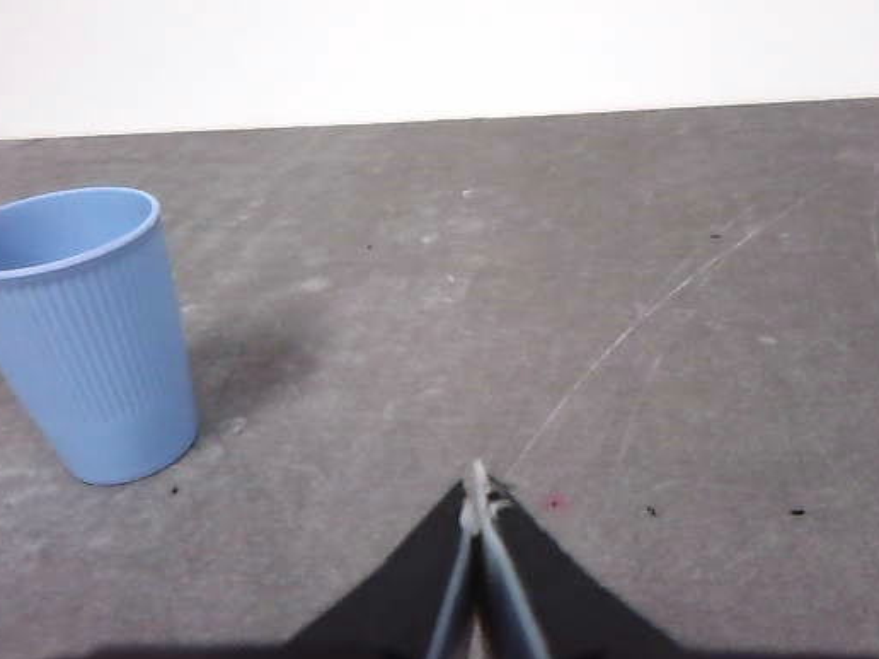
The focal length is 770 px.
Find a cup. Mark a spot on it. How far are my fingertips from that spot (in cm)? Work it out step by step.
Where the fingertips would meet: at (477, 499), depth ≈ 13.4 cm
Cup: at (72, 329), depth ≈ 25.6 cm
Forward = object depth − fingertip depth = 25.6 − 13.4 = 12.2 cm
Right of the fingertips ≈ -13.5 cm
Down from the fingertips ≈ -3.3 cm
Total distance = √(forward² + right² + down²) = √(12.2² + (-13.5)² + (-3.3)²) = 18.5 cm
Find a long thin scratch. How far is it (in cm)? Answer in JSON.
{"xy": [615, 346], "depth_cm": 39.0}
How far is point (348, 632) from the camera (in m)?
0.081
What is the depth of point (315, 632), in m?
0.082
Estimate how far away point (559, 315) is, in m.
0.421
